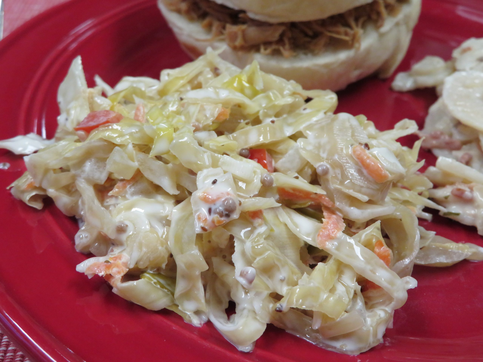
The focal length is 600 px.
Looking through the camera, the orange carrot shred @ <370, 164> is about 7in away.
The camera sees the shredded carrot @ <304, 196> at a depth of 7in.
